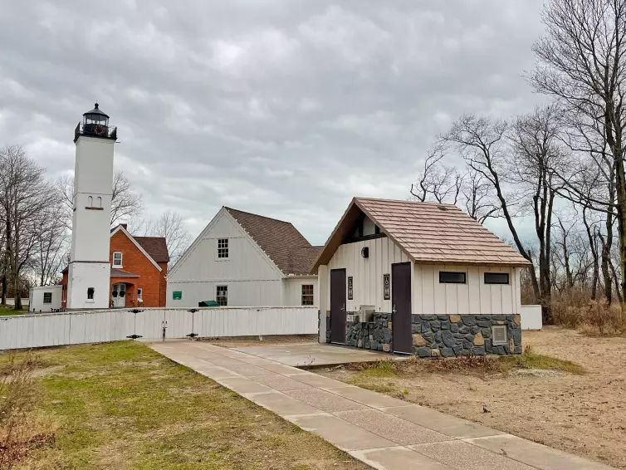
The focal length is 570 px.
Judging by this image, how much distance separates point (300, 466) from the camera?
5527 mm

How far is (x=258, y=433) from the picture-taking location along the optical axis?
6777 mm

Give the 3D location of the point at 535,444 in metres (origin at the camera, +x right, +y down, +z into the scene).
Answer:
(2.54, 2.39, 6.45)

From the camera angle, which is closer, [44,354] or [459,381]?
[459,381]

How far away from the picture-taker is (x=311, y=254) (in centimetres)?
3105

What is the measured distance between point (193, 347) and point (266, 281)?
1098 centimetres

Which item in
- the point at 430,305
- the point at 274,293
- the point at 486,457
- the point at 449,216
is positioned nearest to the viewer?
the point at 486,457

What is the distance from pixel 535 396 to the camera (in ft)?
32.6

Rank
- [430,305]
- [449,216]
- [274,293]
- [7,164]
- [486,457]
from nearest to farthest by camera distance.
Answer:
[486,457] → [430,305] → [449,216] → [274,293] → [7,164]

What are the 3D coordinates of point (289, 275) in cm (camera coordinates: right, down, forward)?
(-112, 191, 2683)

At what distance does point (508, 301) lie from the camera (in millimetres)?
15344

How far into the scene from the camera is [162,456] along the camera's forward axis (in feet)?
19.3

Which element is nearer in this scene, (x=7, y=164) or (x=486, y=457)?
(x=486, y=457)

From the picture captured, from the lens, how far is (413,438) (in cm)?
660

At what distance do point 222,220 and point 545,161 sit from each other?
18865 mm

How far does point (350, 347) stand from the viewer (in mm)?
16875

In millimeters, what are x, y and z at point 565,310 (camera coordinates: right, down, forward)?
(13985, 4157, 31266)

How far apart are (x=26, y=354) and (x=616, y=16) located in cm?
2730

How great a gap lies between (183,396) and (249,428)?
2485 millimetres

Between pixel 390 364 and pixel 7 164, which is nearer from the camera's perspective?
pixel 390 364

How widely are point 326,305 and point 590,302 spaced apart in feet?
48.8

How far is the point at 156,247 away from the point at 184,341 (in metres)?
33.3

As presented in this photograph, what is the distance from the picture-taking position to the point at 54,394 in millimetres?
9508
